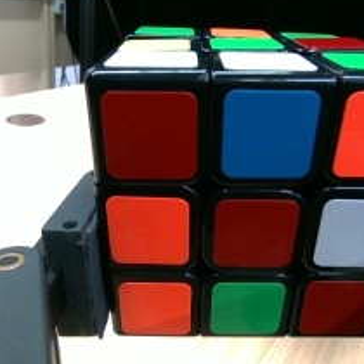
Order the spot at pixel column 39, row 68 and the scrambled puzzle cube seen at column 264, row 176 by distance to the camera: which is closest? Answer: The scrambled puzzle cube seen at column 264, row 176 is closest.
Looking at this photo, what's the depth of the spot at pixel column 288, row 358? Answer: 22.8 cm.
In terms of depth, which comes first from the camera: the spot at pixel column 37, row 16 or the spot at pixel column 329, row 232? Answer: The nearer one is the spot at pixel column 329, row 232.
What's the depth of the spot at pixel column 184, row 179 in this frame? Answer: The depth is 7.4 cm.
How distant is the spot at pixel column 37, row 16 from the scrambled puzzle cube seen at column 264, row 176? Answer: 196.5 cm
how far away is the spot at pixel column 326, row 271 from the camera in this shot Answer: Somewhere near 8.2 cm.
